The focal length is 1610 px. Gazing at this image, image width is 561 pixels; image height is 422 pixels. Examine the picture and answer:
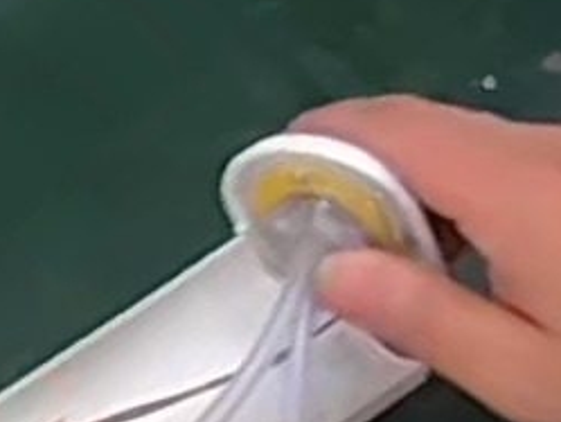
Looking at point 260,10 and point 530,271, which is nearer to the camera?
point 530,271

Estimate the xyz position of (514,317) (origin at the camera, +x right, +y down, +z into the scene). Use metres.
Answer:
(0.051, 0.023, 0.353)

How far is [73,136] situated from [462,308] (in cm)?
18.8

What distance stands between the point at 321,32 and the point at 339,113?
0.516ft

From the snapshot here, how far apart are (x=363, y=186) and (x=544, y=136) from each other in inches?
1.64

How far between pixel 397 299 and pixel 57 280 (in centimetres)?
15.3

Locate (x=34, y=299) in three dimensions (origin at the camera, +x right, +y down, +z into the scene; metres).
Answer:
(-0.073, 0.026, 0.474)

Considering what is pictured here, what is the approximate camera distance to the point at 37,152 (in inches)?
19.77

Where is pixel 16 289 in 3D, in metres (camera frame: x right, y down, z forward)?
(-0.079, 0.024, 0.478)

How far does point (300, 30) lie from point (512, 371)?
195 millimetres

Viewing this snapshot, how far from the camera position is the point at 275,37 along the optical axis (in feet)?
1.697

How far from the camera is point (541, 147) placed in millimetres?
357

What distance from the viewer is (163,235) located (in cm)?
47.7

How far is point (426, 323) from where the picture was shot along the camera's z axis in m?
0.357

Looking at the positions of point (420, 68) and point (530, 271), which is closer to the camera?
point (530, 271)

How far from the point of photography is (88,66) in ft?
1.674

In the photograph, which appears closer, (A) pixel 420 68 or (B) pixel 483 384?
(B) pixel 483 384

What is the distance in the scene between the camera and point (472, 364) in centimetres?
35.6

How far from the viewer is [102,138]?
1.654 ft

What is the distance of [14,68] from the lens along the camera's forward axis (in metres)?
0.510

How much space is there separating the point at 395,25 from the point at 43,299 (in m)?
0.150
